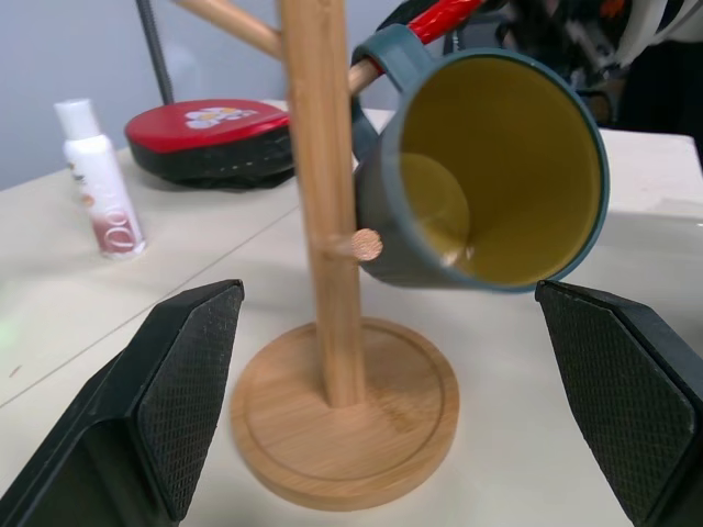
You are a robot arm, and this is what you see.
Depth of pixel <503, 56> from the viewer?
15.3 centimeters
Ranking pixel <621, 315> and pixel <334, 479> by distance from the camera, which comes out farther?
Pixel <334, 479>
How far from the camera would you say pixel <568, 291> is?
9.1 centimeters
Can you tell if pixel <241, 33> is more than 30 centimeters away from the camera? True or false?
False
Estimate the true distance between pixel <323, 92> and pixel <241, 33>.
3.3 centimeters
Depth-wise, which is further back, pixel <323, 92> or pixel <258, 485>?
Pixel <258, 485>
Now find how far pixel <334, 479> is from pixel <621, 315>.
16.1 centimeters
